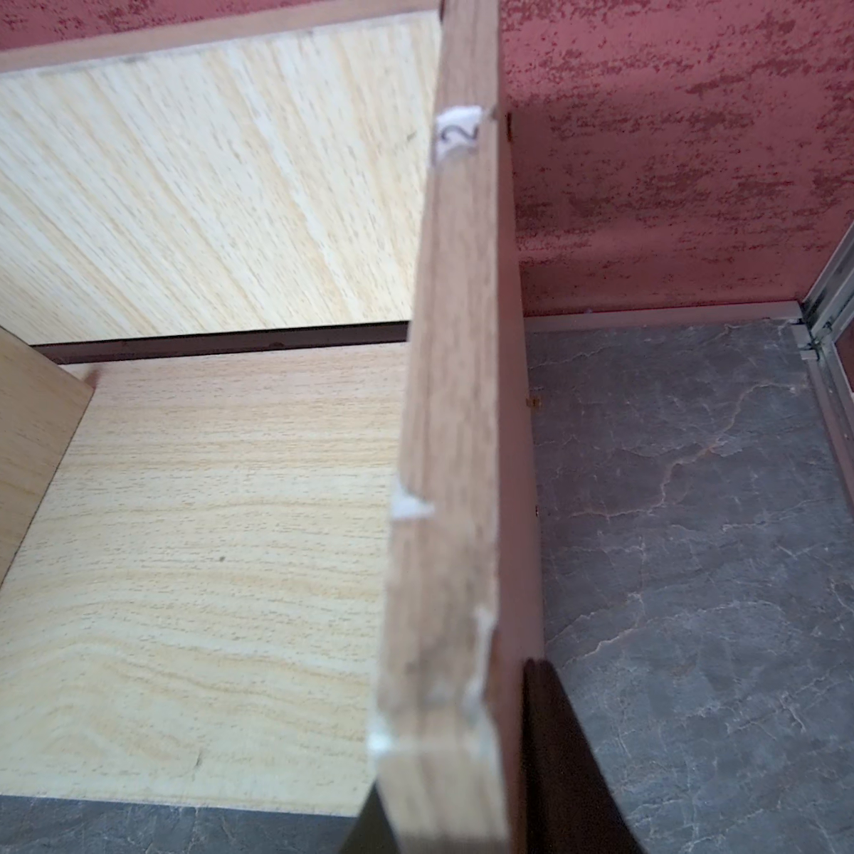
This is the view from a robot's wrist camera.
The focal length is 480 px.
| the top board seen at (184, 191) offset above or below gripper aim (wrist camera) | 8 cm up |
| the top board seen at (184, 191) lateral offset from jaws | 8 cm left |
| the top board seen at (184, 191) forward separation from fingertips along the gripper's axis | 8 cm |
